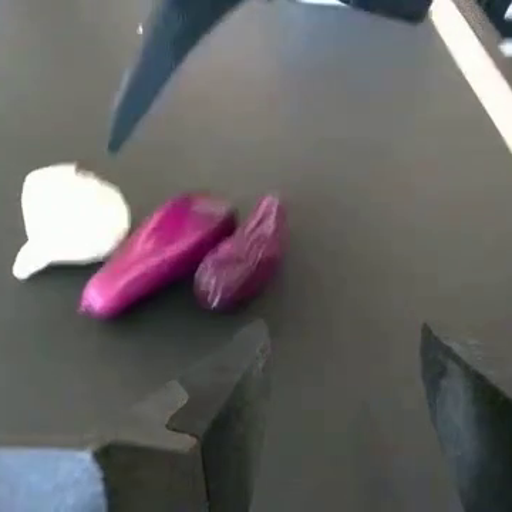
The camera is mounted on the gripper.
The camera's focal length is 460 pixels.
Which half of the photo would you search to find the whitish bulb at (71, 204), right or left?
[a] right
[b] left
b
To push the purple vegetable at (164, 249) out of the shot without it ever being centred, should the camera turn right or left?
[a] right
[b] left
a
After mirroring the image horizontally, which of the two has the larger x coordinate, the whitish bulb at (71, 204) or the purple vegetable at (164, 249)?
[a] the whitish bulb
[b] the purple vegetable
a
